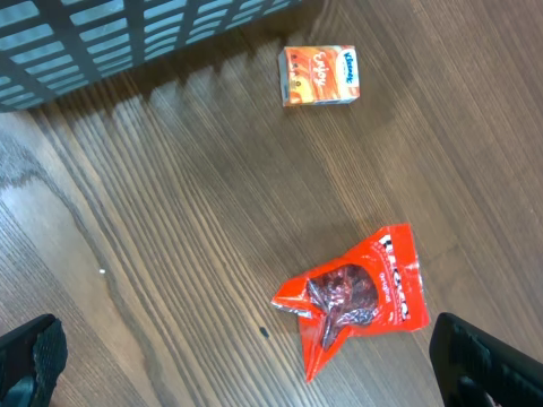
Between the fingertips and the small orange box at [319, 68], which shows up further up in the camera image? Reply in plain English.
In the camera image, the small orange box at [319, 68] appears further up.
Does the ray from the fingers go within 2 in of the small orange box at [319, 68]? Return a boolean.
false
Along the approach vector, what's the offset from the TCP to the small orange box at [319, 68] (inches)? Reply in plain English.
Looking down the gripper's axis, the fingertips are behind the small orange box at [319, 68] by 11.7 in.
